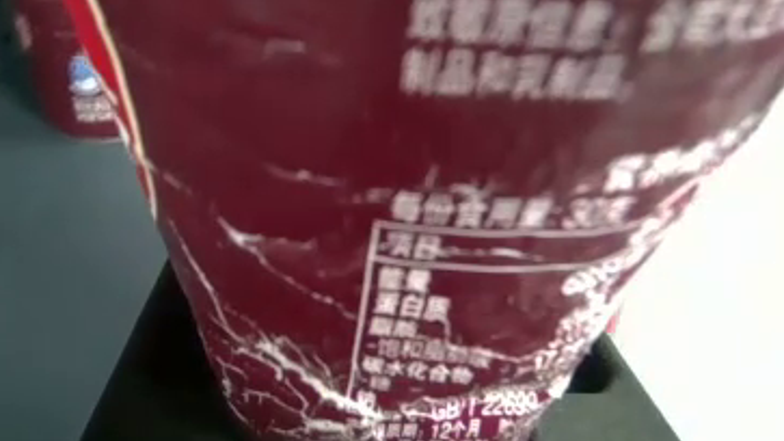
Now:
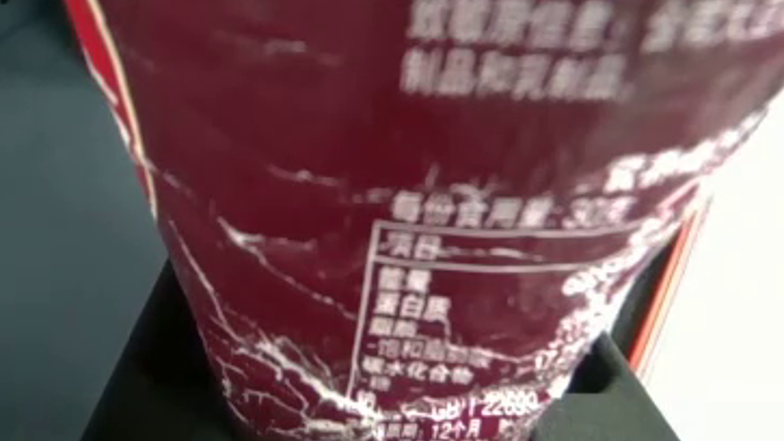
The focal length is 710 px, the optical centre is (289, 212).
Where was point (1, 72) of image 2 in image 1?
out of view
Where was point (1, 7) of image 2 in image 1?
out of view
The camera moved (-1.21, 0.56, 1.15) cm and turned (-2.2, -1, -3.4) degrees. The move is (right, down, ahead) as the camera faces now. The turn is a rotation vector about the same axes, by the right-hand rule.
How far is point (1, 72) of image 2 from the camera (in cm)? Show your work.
In image 1: out of view, so can't triangulate
Depth ≈ 31.8 cm
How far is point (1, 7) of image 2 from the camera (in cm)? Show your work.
In image 1: out of view, so can't triangulate
Depth ≈ 31.9 cm
